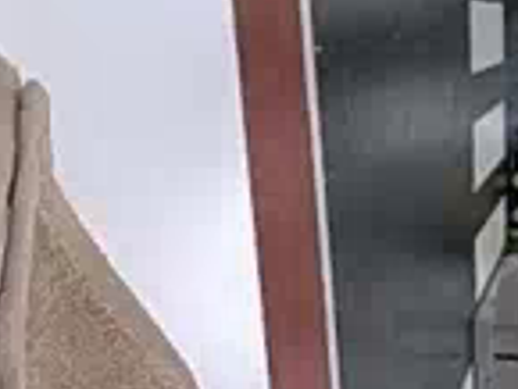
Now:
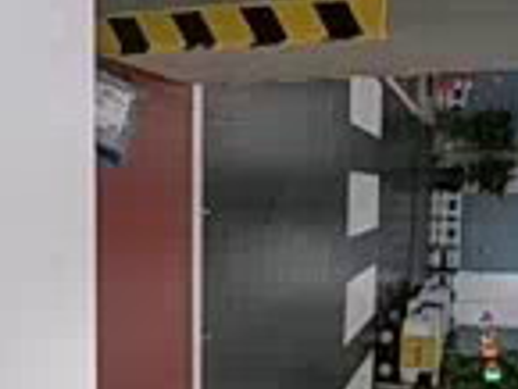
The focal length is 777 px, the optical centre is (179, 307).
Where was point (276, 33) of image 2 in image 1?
out of view
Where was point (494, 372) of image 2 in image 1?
out of view
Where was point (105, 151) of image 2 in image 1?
out of view
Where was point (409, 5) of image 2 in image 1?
out of view
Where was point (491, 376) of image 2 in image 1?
out of view
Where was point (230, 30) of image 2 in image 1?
out of view
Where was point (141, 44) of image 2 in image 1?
out of view
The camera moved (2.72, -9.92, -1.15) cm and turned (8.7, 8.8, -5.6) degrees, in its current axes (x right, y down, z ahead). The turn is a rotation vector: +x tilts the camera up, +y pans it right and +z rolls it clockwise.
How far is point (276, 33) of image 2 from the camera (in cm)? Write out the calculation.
Match in image 1: out of view, so can't triangulate
Depth by eye ~ 196.9 cm
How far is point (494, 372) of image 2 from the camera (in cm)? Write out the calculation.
Match in image 1: out of view, so can't triangulate
Depth by eye ~ 886.3 cm
